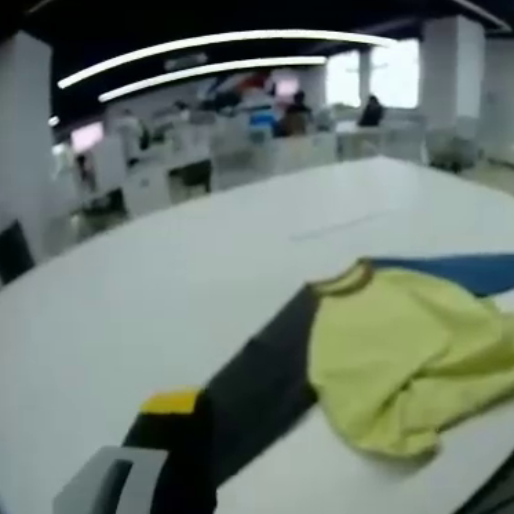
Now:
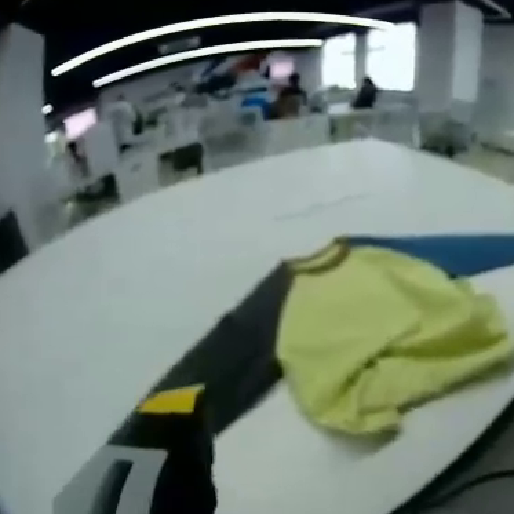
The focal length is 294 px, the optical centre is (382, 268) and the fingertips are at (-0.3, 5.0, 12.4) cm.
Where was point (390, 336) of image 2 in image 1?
[423, 358]
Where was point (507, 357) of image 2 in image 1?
out of view
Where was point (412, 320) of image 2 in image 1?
[443, 341]
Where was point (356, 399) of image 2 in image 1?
[398, 421]
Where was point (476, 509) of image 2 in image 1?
out of view
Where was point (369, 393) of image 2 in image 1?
[408, 415]
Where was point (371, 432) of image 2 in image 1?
[413, 453]
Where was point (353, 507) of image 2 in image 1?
out of view
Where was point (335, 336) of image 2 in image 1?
[367, 359]
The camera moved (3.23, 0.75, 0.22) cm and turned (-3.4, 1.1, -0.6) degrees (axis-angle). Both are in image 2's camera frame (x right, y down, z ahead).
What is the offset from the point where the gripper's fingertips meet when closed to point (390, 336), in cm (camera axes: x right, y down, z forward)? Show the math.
Same point in image 1: (423, 358)
Lens distortion: small
Corrected for the turn = (423, 358) rotated by (3.4, -1.1, 0.6) degrees = (416, 339)
Shift in x = 416 - 390 = 26 px
Pixels from centre = 416 - 382 = 34 px
Depth = (focal length · move right - pixels from centre · move ahead) / shift = (294 · 3.23 - 34 · 0.22) / 26 = (949.62 - 7.48) / 26 = 942.14 / 26 = 36.2 cm
Right of the camera = (x - centre x) · depth / focal length = (390 - 382) · 36.2 / 294 = 1.0 cm
Down from the camera = (y - centre y) · depth / focal length = (336 - 268) · 36.2 / 294 = 8.4 cm
Offset = (right, down, depth) - fingertips = (1.0, 8.4, 36.2) - (-0.3, 5.0, 12.4) = (1.3, 3.4, 23.8) cm
Would the fingertips close on that exact spot? no
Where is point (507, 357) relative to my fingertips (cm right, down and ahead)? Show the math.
Same point in image 1: out of view, so can't triangulate
Depth ≈ 31.5 cm
Right of the camera ≈ 14.9 cm
Down from the camera ≈ 10.5 cm
Offset = (right, down, depth) - fingertips = (14.9, 10.5, 31.5) - (-0.3, 5.0, 12.4) = (15.2, 5.5, 19.1) cm
Would the fingertips close on that exact spot? no
